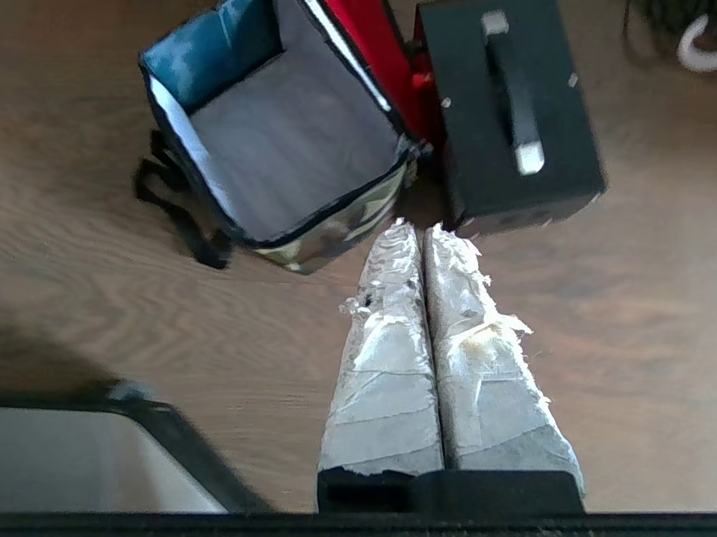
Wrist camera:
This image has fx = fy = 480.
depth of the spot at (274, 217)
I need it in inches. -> Maybe 26.9in.
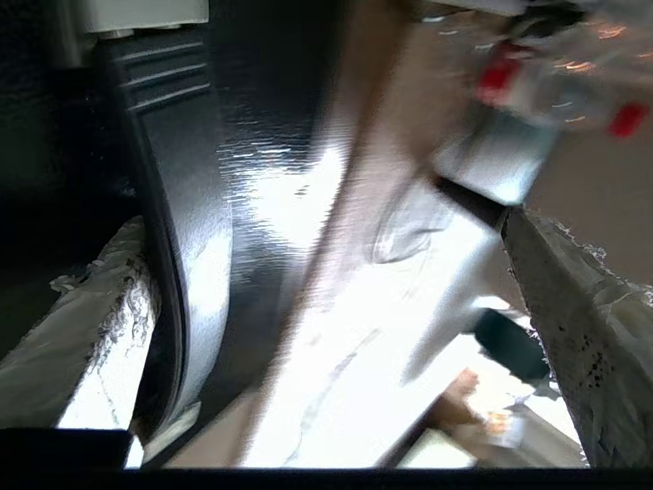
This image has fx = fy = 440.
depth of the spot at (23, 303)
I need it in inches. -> Maybe 10.2in.
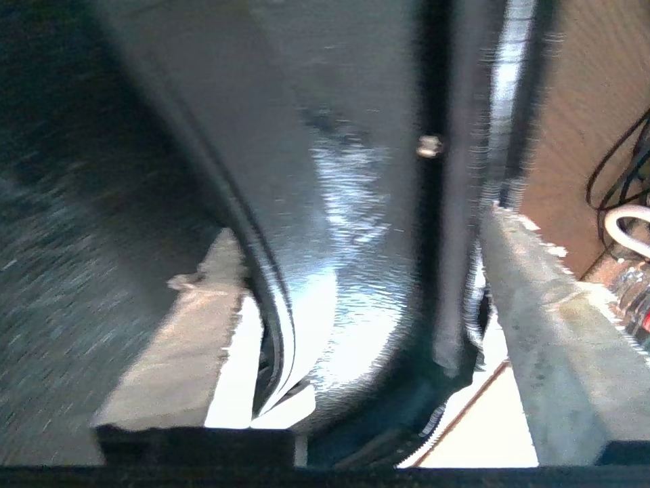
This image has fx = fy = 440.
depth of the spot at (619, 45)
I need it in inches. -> Maybe 14.3in.
